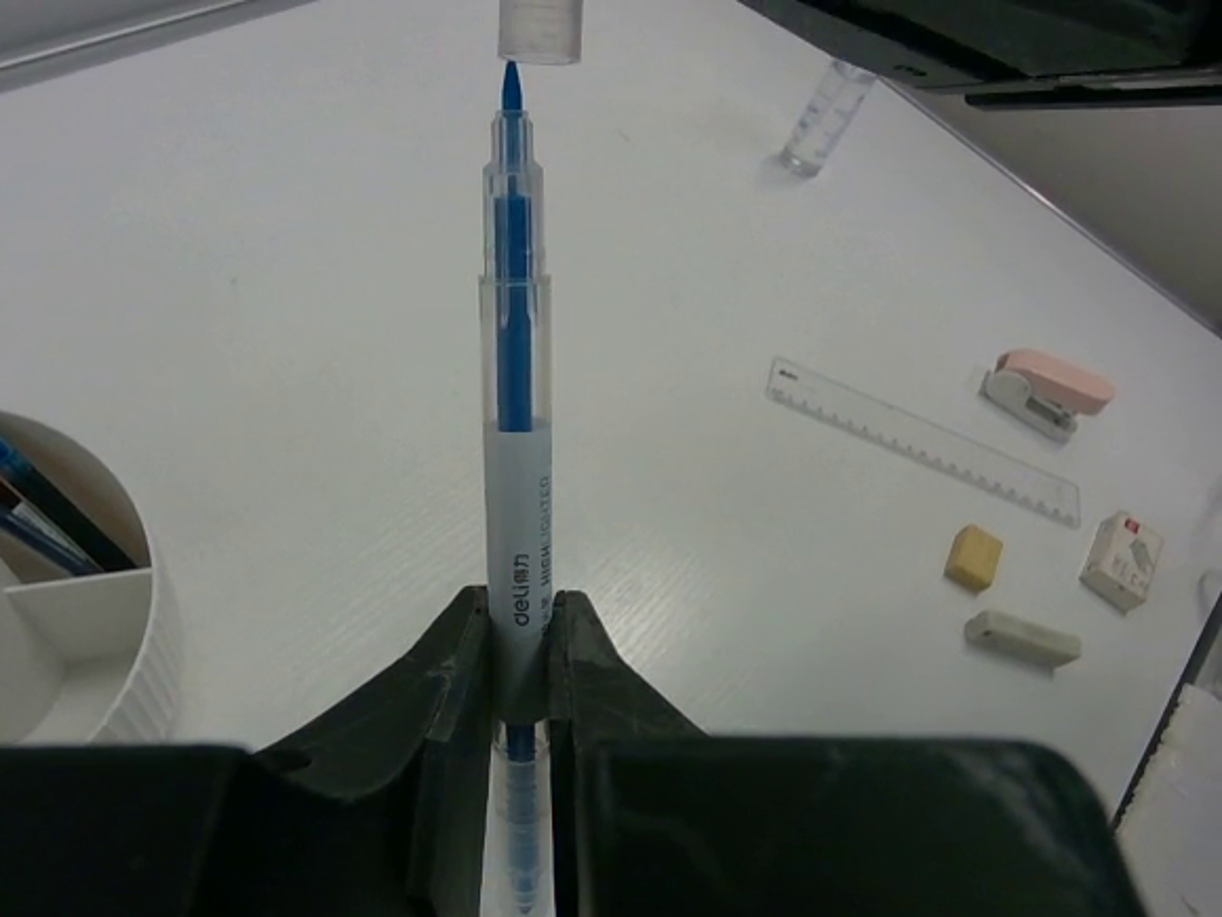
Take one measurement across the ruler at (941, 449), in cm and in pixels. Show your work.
True size ≈ 20.9 cm
Opposite edges: (769, 375), (1078, 508)
Apparent size = √((1078 - 769)² + (508 - 375)²) = 336 px
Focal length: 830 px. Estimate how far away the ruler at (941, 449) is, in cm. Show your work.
Distance from the camera = focal length · true size / apparent size = 830 · 20.9 / 336 = 51.6 cm
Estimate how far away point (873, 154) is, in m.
0.64
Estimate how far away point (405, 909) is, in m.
0.07
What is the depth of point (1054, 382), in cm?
50.5
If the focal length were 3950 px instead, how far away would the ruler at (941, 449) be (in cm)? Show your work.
Distance from the camera = focal length · true size / apparent size = 3950 · 20.9 / 336 = 245.7 cm
